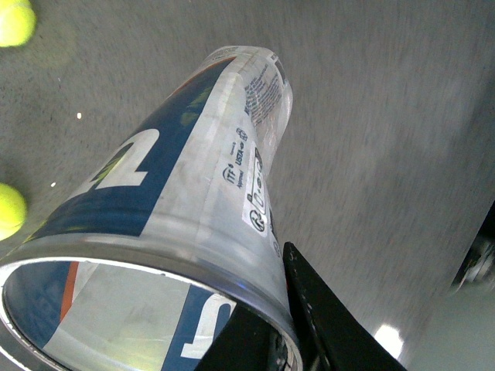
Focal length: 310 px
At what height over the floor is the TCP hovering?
roughly 22.5 cm

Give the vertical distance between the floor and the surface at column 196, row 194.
roughly 25.8 cm

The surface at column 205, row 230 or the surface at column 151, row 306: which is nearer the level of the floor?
the surface at column 151, row 306

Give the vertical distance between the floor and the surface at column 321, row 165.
roughly 0.0 cm

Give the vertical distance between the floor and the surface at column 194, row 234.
roughly 26.5 cm

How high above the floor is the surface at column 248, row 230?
roughly 25.4 cm

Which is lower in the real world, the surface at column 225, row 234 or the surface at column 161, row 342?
the surface at column 161, row 342

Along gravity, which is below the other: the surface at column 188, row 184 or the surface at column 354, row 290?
the surface at column 354, row 290

